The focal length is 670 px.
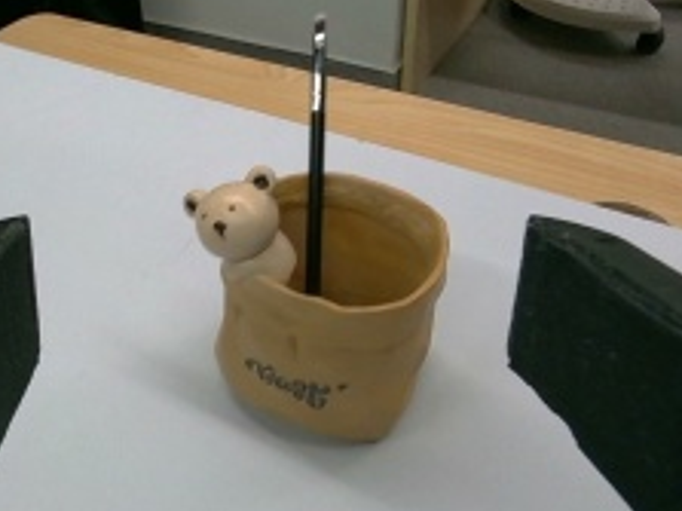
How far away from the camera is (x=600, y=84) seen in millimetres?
1651

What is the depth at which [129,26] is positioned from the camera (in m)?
1.54

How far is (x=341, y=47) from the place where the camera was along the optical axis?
156.4 cm

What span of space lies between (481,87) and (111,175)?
4.575 feet

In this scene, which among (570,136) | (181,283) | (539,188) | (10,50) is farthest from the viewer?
(10,50)

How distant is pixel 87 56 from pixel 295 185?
369 mm

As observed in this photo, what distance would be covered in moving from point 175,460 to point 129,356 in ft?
0.18

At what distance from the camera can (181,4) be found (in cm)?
165.4

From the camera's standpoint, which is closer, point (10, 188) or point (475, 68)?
point (10, 188)

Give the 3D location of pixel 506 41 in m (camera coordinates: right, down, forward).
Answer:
(0.425, -0.564, 1.819)

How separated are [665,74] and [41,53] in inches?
60.95

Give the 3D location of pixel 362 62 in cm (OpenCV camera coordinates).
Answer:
(4.8, -45.3, 157.2)

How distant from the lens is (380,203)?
0.26 m

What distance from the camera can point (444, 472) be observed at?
0.26 meters

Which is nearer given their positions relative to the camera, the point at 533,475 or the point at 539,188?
the point at 533,475

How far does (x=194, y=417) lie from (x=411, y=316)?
10.4 cm

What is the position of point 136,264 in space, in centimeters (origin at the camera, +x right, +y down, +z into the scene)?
(-10.4, 0.5, 32.8)

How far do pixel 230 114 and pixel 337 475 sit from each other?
260 millimetres

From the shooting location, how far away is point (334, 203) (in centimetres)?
26.4

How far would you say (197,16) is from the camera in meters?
1.66

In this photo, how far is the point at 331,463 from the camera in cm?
25.6

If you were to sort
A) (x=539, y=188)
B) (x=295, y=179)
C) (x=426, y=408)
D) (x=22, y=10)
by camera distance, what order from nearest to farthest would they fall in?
(x=295, y=179), (x=426, y=408), (x=539, y=188), (x=22, y=10)

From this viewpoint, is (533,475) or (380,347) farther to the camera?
(533,475)
